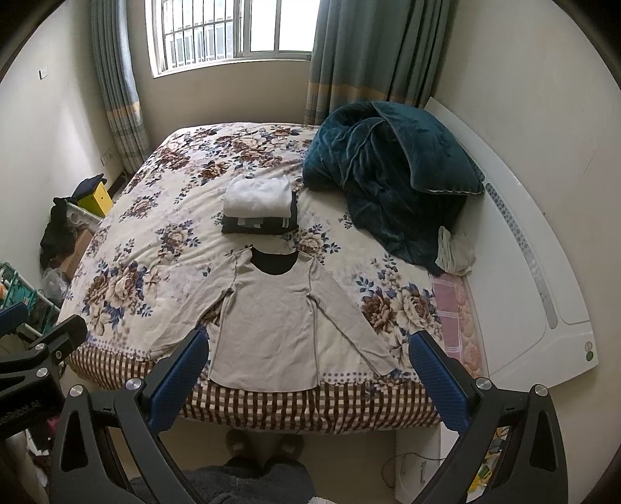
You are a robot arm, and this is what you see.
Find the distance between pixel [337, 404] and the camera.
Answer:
Approximately 641mm.
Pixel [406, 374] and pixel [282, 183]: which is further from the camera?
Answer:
Farther: pixel [282, 183]
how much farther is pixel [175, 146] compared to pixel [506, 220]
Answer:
My estimate is 720mm.
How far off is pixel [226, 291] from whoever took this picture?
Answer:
834mm.
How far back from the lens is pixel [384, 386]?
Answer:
The depth is 676mm.
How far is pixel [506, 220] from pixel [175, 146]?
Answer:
Estimated: 2035mm.
